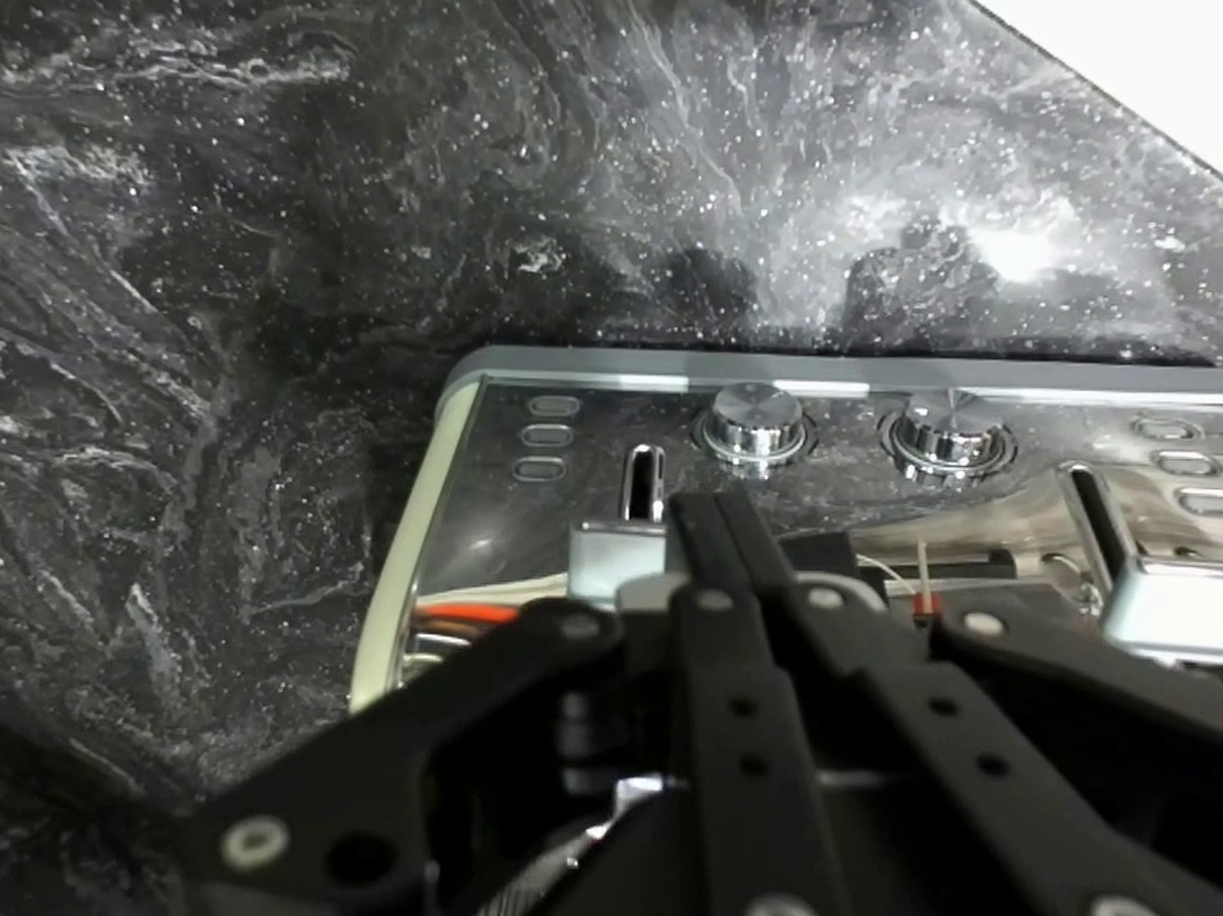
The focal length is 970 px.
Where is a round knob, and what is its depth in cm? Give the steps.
Position in the image: (756, 419)
Edge pixels: (702, 423), (806, 423)
Size in the image = 806 − 702 = 104 px
Real size ≈ 3.1 cm
Depth = focal length × real size / size in the image = 970 × 3.1 / 104 = 28.9 cm
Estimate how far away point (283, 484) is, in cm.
40.9
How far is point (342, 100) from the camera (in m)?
0.31
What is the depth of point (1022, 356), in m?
0.33
